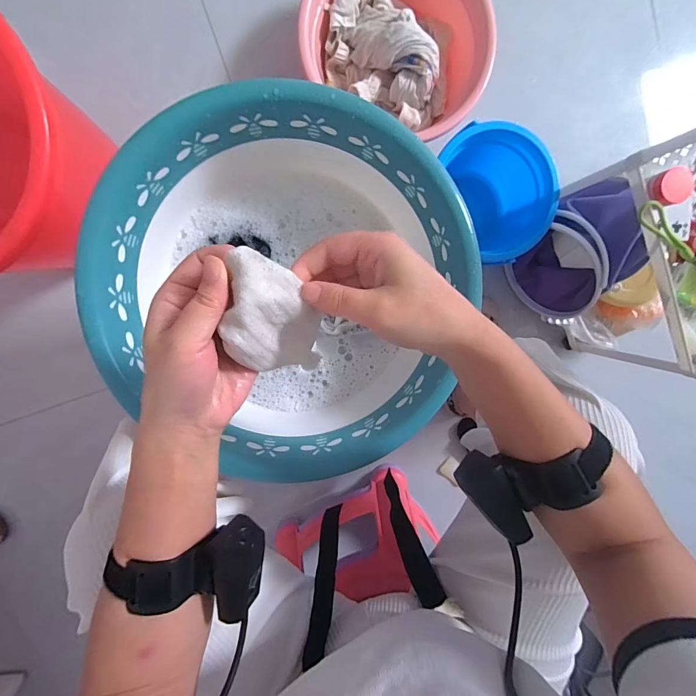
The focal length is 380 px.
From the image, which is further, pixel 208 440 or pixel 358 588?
pixel 358 588

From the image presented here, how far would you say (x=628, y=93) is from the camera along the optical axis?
28.44 inches

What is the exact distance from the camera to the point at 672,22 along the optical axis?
72.5 centimetres

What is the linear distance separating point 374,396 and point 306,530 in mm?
418

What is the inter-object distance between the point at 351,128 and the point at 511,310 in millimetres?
609

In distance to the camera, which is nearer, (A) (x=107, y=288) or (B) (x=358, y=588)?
(A) (x=107, y=288)

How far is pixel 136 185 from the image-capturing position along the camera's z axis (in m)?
0.358

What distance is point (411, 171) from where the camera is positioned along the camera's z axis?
0.367 meters

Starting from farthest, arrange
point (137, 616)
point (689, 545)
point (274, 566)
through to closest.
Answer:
1. point (689, 545)
2. point (274, 566)
3. point (137, 616)

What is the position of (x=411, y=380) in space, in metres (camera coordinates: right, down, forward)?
(0.072, 0.036, 0.422)

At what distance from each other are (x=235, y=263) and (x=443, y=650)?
28.9cm

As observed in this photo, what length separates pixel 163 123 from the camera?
338mm

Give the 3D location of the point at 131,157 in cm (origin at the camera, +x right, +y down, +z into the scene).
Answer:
(-19.1, -16.9, 34.3)

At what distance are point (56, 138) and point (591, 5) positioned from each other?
3.030 feet

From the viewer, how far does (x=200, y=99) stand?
33.2 centimetres

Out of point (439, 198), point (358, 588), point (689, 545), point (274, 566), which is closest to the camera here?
point (439, 198)

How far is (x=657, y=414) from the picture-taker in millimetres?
1070

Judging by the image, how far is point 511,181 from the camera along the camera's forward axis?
66.0cm

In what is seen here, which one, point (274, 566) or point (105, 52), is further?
point (105, 52)

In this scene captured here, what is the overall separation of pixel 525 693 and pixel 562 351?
2.292 feet

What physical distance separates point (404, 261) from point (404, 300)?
24 mm

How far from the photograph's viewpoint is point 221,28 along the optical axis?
0.684 metres

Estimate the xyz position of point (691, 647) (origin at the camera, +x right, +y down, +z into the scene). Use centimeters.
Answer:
(17.2, 15.0, 18.4)
